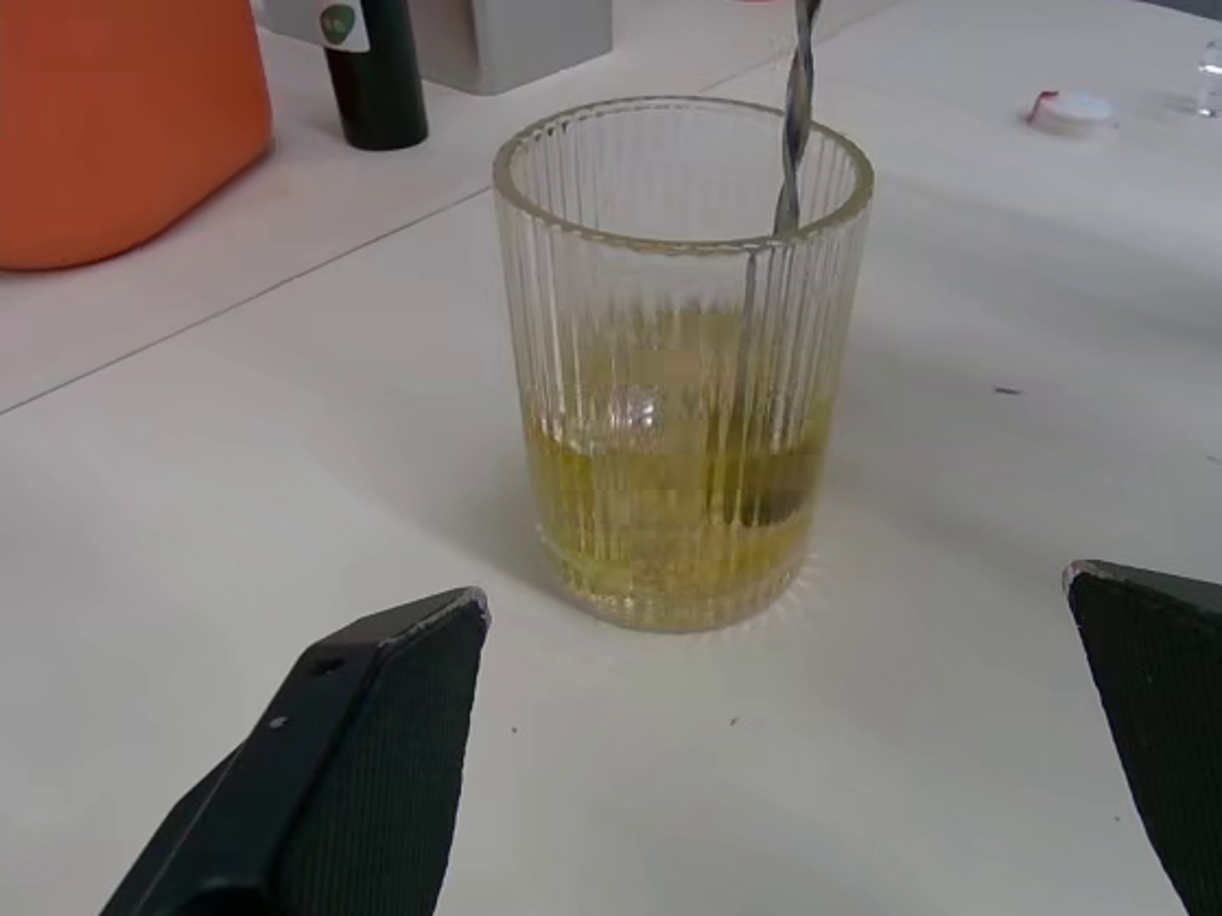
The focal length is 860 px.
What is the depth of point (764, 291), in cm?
14.0
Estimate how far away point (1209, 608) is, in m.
0.08
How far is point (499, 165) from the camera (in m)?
0.15
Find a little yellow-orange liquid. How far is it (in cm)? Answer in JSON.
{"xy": [678, 479], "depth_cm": 16.4}
